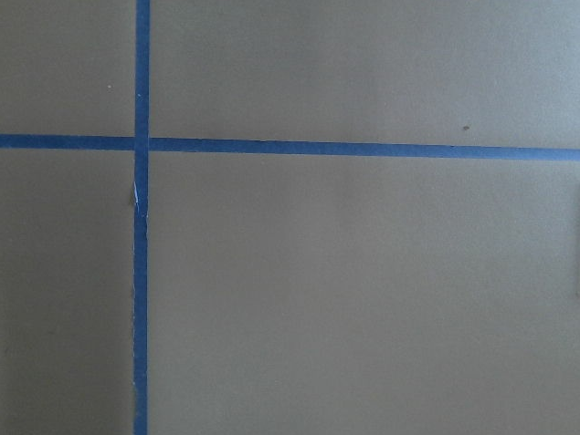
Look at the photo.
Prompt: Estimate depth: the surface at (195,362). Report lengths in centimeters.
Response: It's about 34.7 cm away.

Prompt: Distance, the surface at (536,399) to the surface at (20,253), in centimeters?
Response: Around 45.8 cm.

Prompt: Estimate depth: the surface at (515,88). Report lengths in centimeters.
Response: About 38.4 cm from the camera.

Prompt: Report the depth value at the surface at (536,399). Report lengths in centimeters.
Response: Looks like 38.1 cm.

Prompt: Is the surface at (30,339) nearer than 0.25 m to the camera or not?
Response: nope

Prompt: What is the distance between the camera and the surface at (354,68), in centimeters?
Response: 36.7 cm.

